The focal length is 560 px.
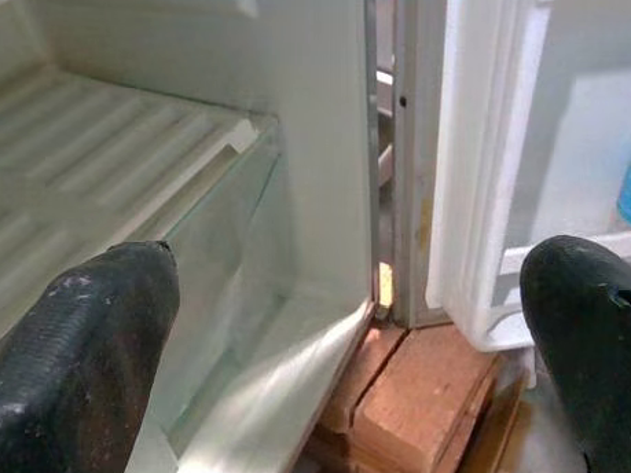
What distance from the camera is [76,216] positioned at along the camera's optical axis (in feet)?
1.251

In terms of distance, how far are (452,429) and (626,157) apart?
33.0cm

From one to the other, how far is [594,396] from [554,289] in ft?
0.060

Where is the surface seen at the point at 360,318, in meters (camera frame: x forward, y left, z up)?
(0.623, -0.050, -0.091)

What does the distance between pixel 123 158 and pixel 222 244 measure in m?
0.107

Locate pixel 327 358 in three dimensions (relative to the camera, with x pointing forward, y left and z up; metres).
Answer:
(0.587, -0.012, -0.127)

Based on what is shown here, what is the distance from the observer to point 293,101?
0.480 meters

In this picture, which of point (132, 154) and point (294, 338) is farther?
point (294, 338)

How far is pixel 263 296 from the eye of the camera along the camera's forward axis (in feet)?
1.932

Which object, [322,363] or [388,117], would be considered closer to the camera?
[388,117]

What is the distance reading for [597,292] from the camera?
0.079m

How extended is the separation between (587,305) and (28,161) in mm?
440

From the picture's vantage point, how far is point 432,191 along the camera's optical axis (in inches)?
19.18

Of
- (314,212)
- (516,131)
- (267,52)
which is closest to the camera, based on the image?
(516,131)

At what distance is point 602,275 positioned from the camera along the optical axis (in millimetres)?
81

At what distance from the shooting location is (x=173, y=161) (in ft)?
1.381

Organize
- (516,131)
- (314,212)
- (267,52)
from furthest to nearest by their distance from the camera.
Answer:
1. (314,212)
2. (267,52)
3. (516,131)

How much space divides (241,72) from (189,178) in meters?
0.121

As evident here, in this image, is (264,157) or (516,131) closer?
(516,131)

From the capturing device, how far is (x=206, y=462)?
1.650 feet

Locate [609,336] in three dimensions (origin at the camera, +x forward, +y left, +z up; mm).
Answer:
(76, -40, -14)

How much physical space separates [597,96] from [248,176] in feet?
0.949

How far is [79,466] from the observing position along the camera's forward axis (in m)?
0.066
